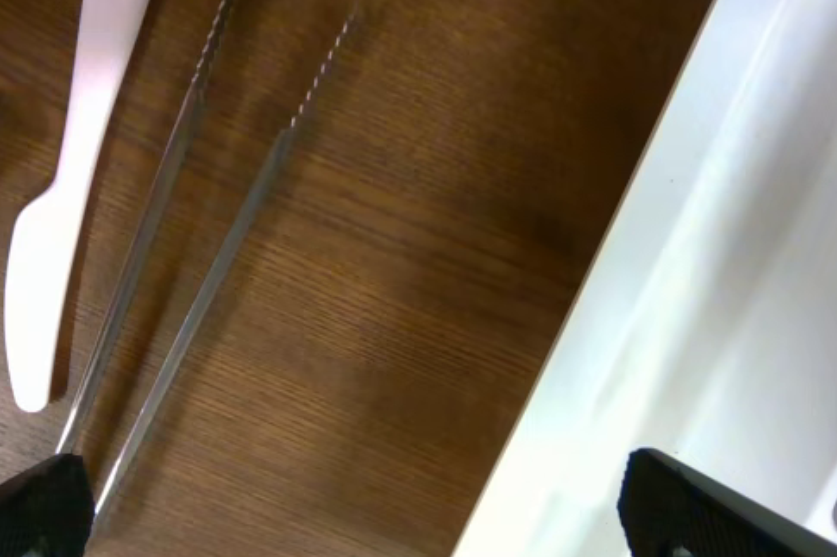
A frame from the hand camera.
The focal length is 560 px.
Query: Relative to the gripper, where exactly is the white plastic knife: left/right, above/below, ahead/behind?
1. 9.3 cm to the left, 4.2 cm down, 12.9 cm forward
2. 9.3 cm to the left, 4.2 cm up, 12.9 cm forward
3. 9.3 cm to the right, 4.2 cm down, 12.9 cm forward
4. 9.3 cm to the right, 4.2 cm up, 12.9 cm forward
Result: 2.
